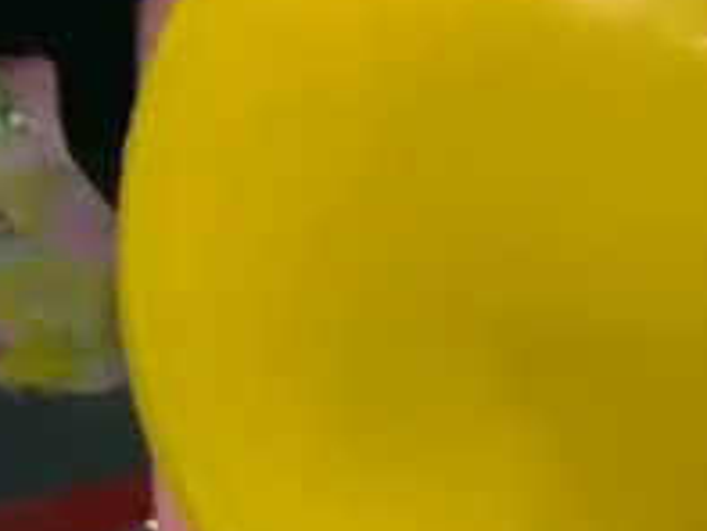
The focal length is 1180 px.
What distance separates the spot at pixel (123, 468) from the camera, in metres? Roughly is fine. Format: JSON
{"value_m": 0.69}
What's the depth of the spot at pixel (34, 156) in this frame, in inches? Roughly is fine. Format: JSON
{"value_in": 23}
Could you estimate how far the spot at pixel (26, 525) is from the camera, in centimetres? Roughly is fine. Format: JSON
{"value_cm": 70}
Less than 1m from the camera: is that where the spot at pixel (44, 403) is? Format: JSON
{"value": true}
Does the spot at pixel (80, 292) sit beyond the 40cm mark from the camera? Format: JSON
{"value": true}
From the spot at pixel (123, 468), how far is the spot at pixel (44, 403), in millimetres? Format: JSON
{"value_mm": 65}
